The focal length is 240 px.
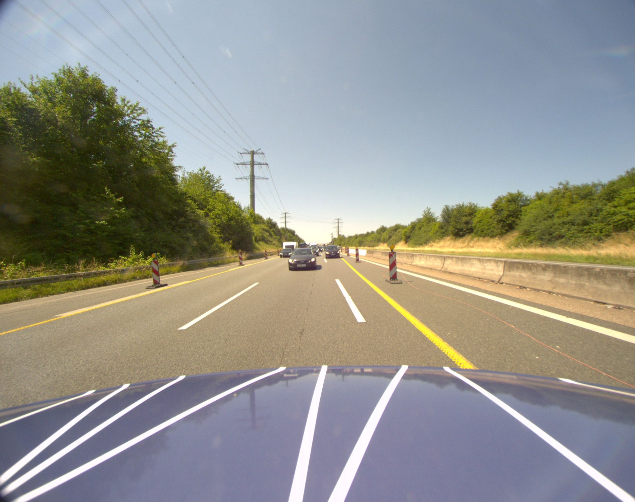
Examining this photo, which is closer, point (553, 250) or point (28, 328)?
point (28, 328)

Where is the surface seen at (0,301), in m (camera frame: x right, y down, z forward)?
(-10.75, 1.70, 8.43)

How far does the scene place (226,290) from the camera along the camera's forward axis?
9.94 m

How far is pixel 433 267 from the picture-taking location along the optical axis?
13.2 m

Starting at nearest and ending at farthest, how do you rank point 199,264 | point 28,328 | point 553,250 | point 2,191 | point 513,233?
1. point 28,328
2. point 2,191
3. point 199,264
4. point 553,250
5. point 513,233

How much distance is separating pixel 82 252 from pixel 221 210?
19.6 m

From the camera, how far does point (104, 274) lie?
12.5 meters

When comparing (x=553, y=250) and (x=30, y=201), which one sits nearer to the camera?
(x=30, y=201)

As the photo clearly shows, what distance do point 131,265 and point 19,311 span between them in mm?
7118

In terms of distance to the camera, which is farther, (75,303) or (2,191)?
(2,191)

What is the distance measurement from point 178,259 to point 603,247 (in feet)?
131

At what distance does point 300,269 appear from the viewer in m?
15.0

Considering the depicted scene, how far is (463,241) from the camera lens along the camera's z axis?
4688 cm

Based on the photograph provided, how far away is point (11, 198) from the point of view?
13.2 meters

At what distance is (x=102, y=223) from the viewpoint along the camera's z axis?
16330 mm

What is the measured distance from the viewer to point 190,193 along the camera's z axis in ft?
118

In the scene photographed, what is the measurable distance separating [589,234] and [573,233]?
1.29 metres

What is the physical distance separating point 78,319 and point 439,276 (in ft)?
42.7

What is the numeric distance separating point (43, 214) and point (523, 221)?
1931 inches

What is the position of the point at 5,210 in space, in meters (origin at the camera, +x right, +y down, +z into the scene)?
(-20.39, -2.66, 16.13)

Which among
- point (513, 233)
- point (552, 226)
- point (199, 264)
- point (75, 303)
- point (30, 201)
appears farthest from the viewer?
point (513, 233)

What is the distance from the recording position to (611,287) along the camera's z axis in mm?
5062

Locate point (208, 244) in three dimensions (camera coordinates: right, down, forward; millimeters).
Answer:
(-12408, -738, 27566)
